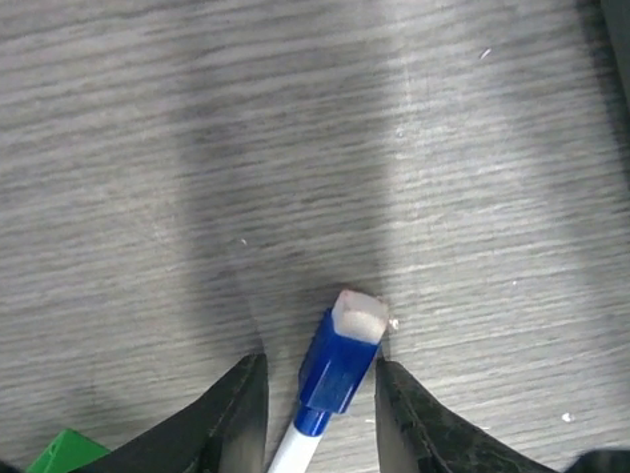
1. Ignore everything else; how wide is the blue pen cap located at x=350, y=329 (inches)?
0.6 inches
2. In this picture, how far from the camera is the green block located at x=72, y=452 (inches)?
6.0 inches
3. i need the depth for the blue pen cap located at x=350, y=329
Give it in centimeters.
13.7 centimeters
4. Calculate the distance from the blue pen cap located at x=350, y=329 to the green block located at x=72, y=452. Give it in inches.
3.3 inches
